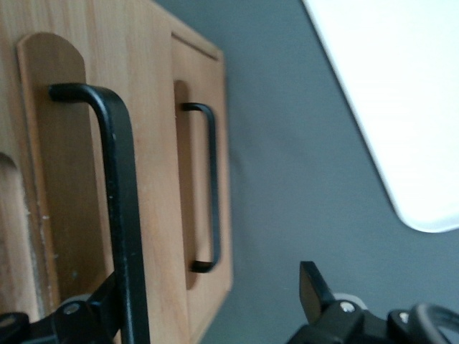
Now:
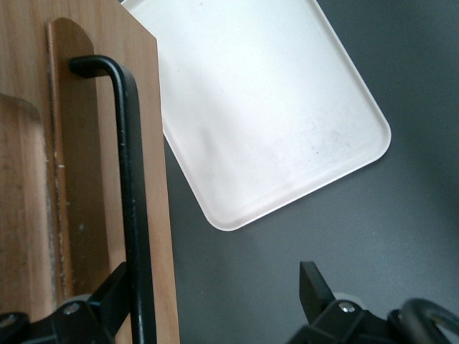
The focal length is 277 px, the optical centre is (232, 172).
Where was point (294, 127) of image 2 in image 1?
out of view
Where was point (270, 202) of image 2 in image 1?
out of view
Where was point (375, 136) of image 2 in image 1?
out of view
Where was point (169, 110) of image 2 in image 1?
[350, 74]
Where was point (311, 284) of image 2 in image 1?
on the gripper
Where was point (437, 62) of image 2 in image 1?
out of view
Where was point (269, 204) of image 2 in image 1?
out of view
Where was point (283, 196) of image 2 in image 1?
out of view
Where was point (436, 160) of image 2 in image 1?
out of view
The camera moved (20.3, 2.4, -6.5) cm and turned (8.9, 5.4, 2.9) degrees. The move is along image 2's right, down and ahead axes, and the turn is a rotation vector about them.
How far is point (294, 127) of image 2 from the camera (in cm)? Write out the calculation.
In image 1: out of view, so can't triangulate
Depth by eye: about 38.7 cm
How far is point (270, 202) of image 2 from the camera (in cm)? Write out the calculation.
In image 1: out of view, so can't triangulate
Depth by eye: about 39.6 cm
